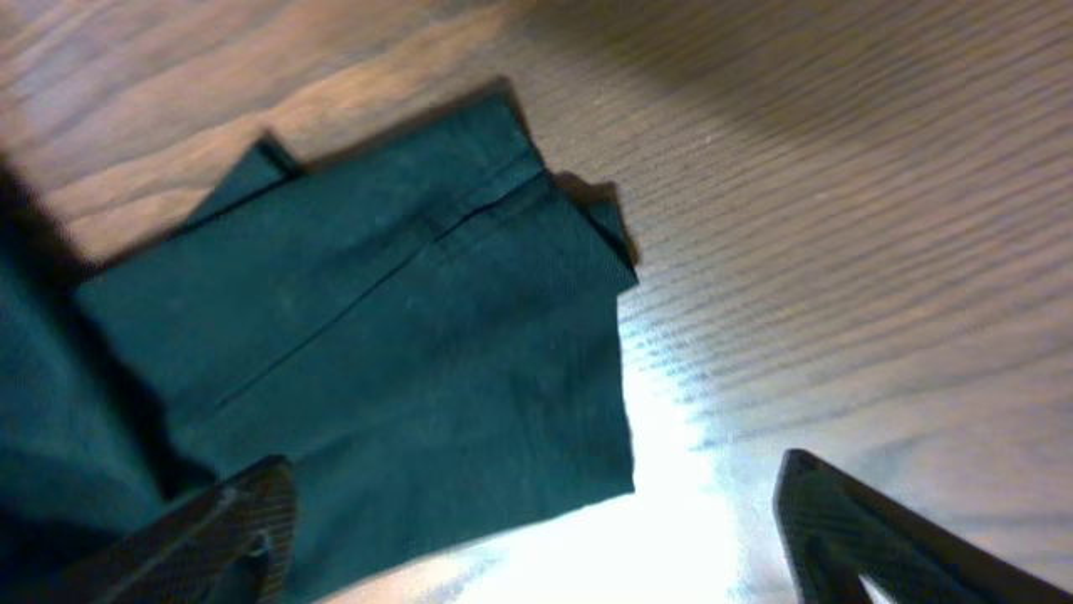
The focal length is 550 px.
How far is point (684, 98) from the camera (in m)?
0.176
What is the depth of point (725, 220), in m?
0.184
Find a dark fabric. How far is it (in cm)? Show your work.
Location: (362, 329)
Edges: (318, 173), (444, 545)
Size in the image = √((444 - 318)² + (545 - 173)²) = 393 px
Real size ≈ 16.1 cm
Depth = focal length × real size / size in the image = 550 × 16.1 / 393 = 22.5 cm
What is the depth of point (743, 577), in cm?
21.8
